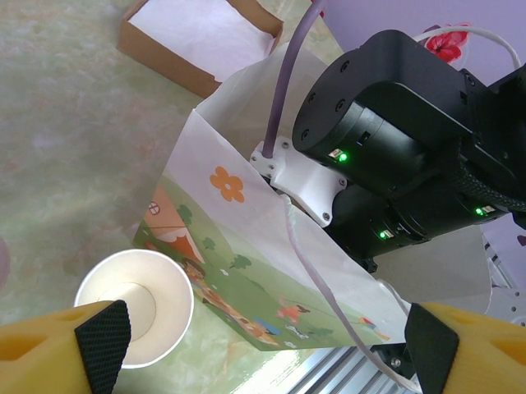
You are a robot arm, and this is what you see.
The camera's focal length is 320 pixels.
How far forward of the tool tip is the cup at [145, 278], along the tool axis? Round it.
The cup at [145, 278]: 0.17 metres.

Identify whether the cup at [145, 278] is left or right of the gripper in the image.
Hmm, left.

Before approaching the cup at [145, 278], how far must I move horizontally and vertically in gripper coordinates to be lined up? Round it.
Move 0.12 metres to the left and 0.16 metres down.

